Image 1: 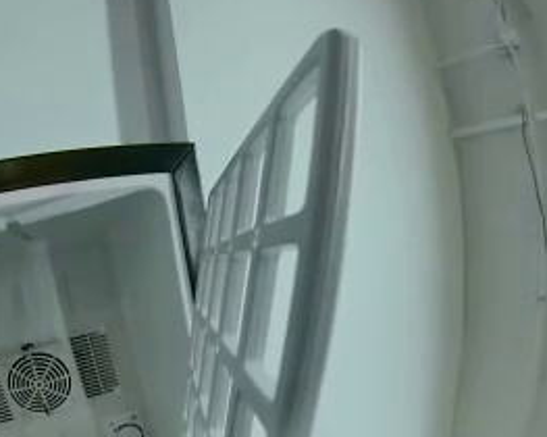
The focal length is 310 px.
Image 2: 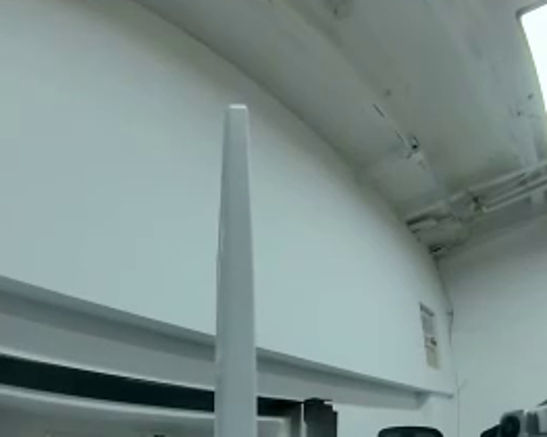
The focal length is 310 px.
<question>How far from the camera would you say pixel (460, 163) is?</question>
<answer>2.91 meters.</answer>
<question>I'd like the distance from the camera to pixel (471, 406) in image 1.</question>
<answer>I'd say 1.77 meters.</answer>
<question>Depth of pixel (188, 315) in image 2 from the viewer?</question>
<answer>About 1.04 meters.</answer>
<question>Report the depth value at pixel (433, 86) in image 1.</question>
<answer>Maybe 1.77 meters.</answer>
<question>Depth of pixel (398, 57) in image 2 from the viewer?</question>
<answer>About 2.22 meters.</answer>
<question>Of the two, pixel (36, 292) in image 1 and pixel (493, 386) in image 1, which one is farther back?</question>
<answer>Pixel (493, 386) in image 1, I'd say.</answer>
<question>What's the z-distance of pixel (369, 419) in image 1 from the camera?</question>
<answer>About 1.24 meters from the camera.</answer>
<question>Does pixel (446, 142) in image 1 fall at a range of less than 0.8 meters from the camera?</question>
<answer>No</answer>
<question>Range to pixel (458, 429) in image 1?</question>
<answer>It's roughly 1.80 meters from the lens.</answer>
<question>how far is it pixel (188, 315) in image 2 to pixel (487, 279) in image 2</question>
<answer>Around 3.43 meters, point to point.</answer>
